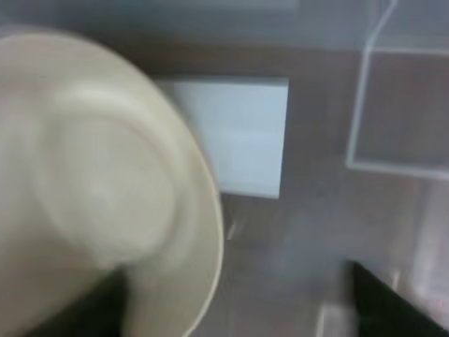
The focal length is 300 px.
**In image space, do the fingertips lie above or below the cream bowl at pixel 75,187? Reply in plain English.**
The fingertips appear below the cream bowl at pixel 75,187 in the 2D image.

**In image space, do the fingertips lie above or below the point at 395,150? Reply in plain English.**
In the image, the fingertips are below the point at 395,150.

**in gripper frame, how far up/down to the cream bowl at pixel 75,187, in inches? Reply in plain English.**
In gripper coordinates, the vertical correction needed to align with the cream bowl at pixel 75,187 is 1.3 inches down.

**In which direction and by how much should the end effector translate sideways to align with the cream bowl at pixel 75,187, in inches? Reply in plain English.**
The left/right gap between the gripper fingers and the cream bowl at pixel 75,187 measures 4.5 inches left.

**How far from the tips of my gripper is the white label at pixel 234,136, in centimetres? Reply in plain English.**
The separation between the fingertips and the white label at pixel 234,136 measures 12.2 centimetres.

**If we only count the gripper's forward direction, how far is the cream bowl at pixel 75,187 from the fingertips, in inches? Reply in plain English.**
In the gripper's forward direction, the gap from the tips to the cream bowl at pixel 75,187 measures 4.7 inches.

